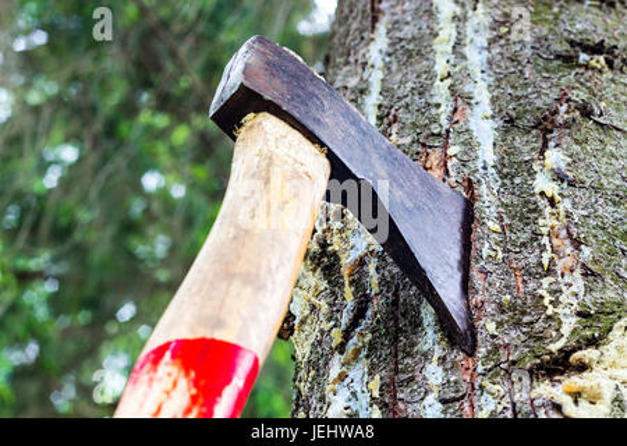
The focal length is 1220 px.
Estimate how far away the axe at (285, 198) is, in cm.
58.5
